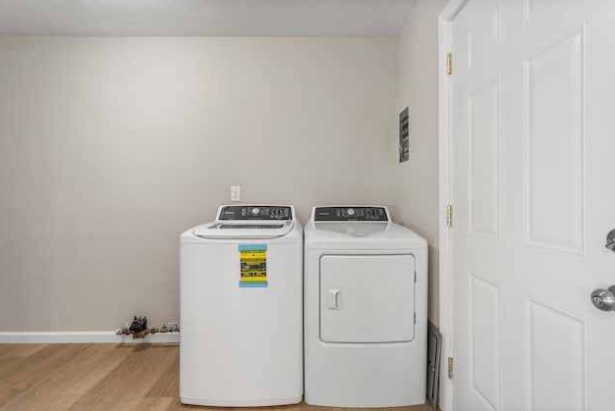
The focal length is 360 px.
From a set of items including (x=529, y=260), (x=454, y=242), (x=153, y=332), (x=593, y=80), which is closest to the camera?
(x=593, y=80)

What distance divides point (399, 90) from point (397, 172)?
578 millimetres

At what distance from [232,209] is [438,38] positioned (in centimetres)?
159

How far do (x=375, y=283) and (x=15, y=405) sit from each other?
1.95 m

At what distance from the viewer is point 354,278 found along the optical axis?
1.79m

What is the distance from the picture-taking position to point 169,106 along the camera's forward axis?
2.62m

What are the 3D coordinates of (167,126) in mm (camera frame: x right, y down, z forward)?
(-1021, -580, 2620)

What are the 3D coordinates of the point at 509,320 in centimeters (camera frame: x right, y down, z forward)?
(72, 41, 126)

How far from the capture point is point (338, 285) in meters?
1.80

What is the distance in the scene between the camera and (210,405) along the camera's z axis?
6.00 ft

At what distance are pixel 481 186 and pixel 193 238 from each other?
137cm

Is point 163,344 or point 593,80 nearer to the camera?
point 593,80

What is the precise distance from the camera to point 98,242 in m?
2.64

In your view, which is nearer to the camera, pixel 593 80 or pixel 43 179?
pixel 593 80

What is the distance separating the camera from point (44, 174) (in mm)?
2624

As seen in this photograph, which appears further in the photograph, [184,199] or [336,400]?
[184,199]

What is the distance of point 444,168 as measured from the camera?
175 cm

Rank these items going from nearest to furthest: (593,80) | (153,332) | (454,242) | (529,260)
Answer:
(593,80), (529,260), (454,242), (153,332)

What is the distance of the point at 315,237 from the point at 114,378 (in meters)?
1.49

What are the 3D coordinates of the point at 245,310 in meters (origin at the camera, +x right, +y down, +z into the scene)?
(-0.31, 0.53, 1.81)

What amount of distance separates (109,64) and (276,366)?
239 centimetres

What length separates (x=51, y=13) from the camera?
2.30m

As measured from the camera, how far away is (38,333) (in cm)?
262
